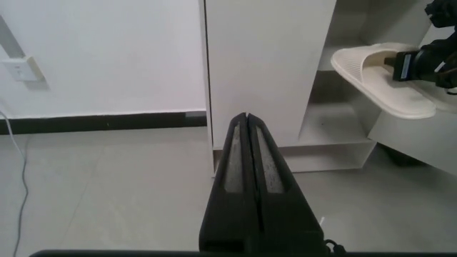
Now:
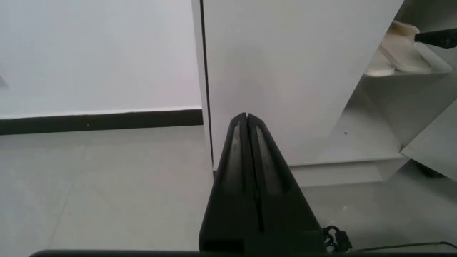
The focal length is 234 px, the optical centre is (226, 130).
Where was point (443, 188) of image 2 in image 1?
[410, 173]
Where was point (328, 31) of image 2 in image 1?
[289, 32]
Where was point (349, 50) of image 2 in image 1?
[306, 45]
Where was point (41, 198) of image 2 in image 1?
[67, 182]
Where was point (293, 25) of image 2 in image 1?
[266, 28]
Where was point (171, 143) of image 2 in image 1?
[178, 140]
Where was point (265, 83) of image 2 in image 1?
[250, 70]
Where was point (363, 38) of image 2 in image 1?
[313, 37]
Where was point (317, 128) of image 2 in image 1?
[293, 110]
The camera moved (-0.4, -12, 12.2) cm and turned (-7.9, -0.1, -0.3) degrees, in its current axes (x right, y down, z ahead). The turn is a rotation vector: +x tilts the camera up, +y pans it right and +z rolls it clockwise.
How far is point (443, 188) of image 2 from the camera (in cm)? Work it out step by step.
Same point in image 1: (410, 173)
Lens distortion: too large to triangulate
Depth ≈ 63.6 cm
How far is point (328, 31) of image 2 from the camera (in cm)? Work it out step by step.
Same point in image 1: (289, 32)
Lens distortion: small
Without the rotation = (289, 32) rotated by (7.9, 0.1, 0.3) degrees = (295, -8)
Parallax in y = -8 - 31 = -39 px
Pixels from centre = -8 - 130 = -138 px
Depth = (focal length · move down - pixels from centre · move ahead) / parallax = (234 · (-12) - (-138) · 12.2) / (-39) = (-2808 - (-1683.6)) / (-39) = -1124.4 / (-39) = 28.8 cm
